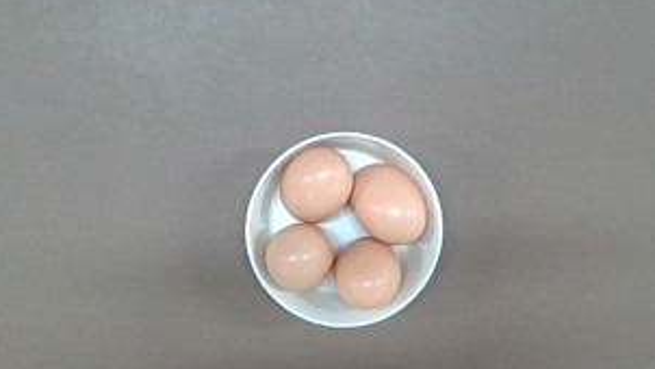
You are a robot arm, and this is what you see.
[request] If someone claimed the top egg at (387, 200) is smaller than the bowl at (315, 307), would they be in error?
[reply] No
[request] At the same range, which of the top egg at (387, 200) or the bowl at (315, 307) would return fewer points to a depth camera?
[reply] The top egg
